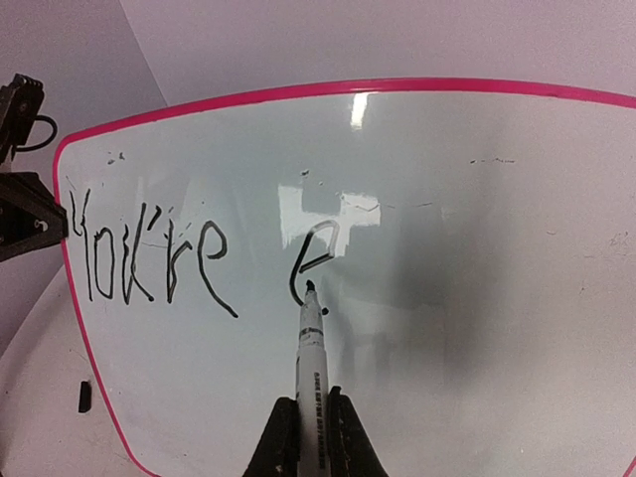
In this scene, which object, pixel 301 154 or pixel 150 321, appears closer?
pixel 301 154

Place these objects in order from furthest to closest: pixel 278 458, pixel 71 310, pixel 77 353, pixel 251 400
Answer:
pixel 71 310
pixel 77 353
pixel 251 400
pixel 278 458

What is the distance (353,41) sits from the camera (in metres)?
0.43

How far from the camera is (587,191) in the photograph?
11.7 cm

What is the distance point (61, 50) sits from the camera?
44.3 centimetres

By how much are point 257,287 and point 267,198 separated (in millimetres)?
45

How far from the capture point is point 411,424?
162mm

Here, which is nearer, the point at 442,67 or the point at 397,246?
the point at 397,246

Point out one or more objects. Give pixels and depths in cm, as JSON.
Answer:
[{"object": "marker", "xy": [311, 353], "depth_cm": 10.2}]

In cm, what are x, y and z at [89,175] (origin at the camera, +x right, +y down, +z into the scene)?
(-14.1, -4.2, 18.5)

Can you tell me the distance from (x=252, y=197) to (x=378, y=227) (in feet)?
0.20

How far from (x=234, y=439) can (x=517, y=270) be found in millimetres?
195

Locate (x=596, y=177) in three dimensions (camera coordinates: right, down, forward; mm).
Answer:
(127, -28, 114)

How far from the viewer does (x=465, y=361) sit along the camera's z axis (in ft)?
0.48

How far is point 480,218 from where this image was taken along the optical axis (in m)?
0.13

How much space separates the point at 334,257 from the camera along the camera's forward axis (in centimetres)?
15.4

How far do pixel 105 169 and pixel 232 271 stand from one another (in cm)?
10.4

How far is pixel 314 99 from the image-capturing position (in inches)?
5.53
